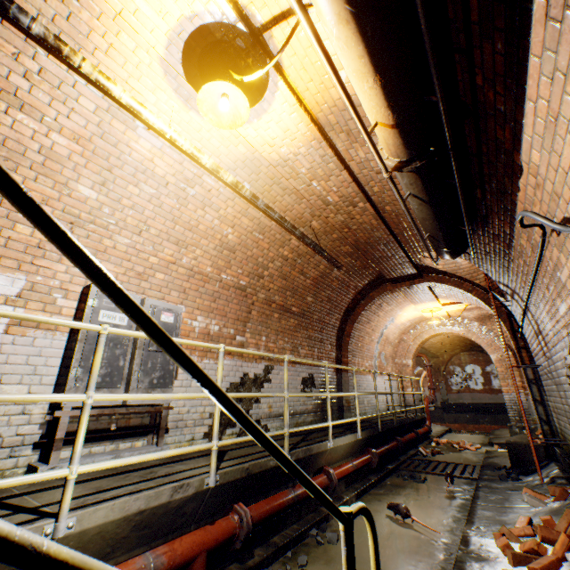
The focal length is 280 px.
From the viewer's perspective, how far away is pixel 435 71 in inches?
67.6

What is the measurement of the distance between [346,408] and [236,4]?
866cm

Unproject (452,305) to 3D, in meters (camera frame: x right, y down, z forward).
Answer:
(6.22, 0.74, 10.56)

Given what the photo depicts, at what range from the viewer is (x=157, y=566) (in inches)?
87.7

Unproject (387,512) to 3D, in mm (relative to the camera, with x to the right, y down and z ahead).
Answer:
(1581, 3496, 4379)

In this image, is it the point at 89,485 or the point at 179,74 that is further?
the point at 179,74

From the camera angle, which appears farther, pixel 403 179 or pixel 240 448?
pixel 240 448

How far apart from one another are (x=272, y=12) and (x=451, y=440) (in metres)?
12.7

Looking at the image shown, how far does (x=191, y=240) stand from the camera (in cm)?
440

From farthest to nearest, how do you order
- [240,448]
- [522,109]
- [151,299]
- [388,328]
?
[388,328], [240,448], [151,299], [522,109]

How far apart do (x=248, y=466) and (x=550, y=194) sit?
377 cm

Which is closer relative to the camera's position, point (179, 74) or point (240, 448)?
point (179, 74)

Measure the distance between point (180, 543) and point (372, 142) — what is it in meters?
3.69

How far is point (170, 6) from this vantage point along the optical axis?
2371 millimetres

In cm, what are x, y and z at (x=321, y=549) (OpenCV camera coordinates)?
(43, 311, 335)

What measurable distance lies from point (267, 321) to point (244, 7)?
4825 mm

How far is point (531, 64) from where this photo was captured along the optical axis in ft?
5.25

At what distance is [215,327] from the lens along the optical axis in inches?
195

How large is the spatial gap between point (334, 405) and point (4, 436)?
22.6 feet

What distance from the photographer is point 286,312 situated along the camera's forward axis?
6.58m

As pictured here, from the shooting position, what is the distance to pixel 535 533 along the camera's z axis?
3180 mm

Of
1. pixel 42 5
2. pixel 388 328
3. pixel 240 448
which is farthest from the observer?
pixel 388 328

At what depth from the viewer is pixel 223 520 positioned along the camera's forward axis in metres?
2.86
